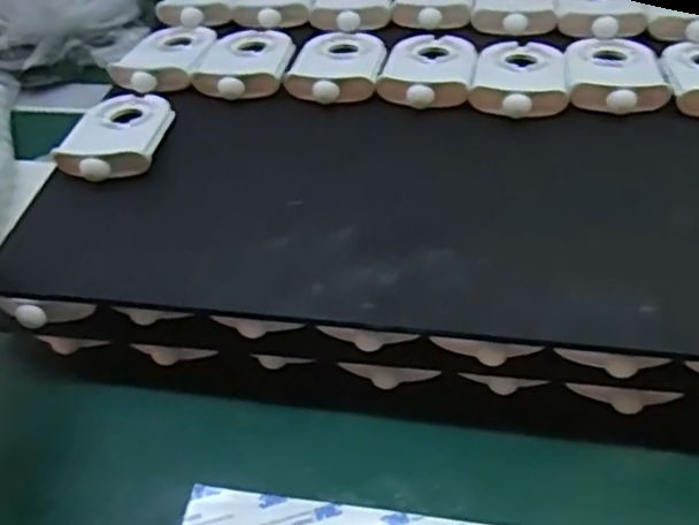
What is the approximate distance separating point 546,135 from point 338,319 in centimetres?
19.3

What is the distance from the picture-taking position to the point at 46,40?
642 millimetres

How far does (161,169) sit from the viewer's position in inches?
17.64

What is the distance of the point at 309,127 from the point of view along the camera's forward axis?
0.467m

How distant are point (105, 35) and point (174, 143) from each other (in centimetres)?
26.8

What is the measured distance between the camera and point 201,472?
36.1 cm

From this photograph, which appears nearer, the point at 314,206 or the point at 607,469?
the point at 607,469

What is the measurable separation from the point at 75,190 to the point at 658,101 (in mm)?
357

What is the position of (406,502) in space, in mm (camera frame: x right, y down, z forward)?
(27, 113, 346)

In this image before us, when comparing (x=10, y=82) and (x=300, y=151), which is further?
(x=10, y=82)

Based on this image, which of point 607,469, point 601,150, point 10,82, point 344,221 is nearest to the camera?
point 607,469

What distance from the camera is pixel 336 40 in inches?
20.92

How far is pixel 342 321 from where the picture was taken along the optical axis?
13.93 inches

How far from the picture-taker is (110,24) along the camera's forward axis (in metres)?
0.677

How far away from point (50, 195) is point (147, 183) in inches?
2.29

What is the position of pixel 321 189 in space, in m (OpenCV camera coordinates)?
(-0.016, -0.042, 0.422)

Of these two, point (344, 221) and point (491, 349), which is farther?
point (344, 221)

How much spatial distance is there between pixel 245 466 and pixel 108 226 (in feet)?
0.521

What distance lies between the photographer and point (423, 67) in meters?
0.493

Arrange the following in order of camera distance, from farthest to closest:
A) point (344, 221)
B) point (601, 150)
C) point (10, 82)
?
point (10, 82), point (601, 150), point (344, 221)

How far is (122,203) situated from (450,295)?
0.666ft

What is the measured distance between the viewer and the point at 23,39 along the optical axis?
2.184ft

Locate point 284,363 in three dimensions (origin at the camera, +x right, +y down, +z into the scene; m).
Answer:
(-0.035, 0.054, 0.393)
